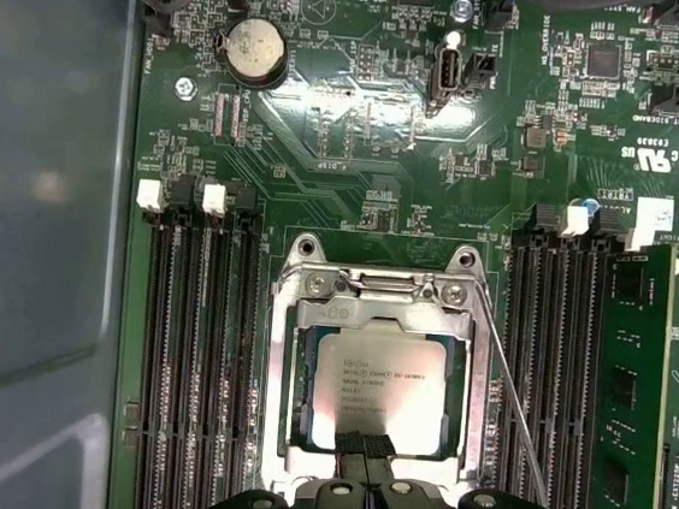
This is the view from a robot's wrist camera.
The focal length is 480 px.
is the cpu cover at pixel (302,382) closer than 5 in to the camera No.
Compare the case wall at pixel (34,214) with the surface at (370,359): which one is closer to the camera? The case wall at pixel (34,214).
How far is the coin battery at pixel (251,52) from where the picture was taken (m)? 0.162 m.
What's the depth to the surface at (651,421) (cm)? 13.7 cm.
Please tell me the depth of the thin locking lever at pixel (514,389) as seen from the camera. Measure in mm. 164 mm.
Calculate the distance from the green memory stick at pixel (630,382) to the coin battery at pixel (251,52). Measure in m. 0.163 m.
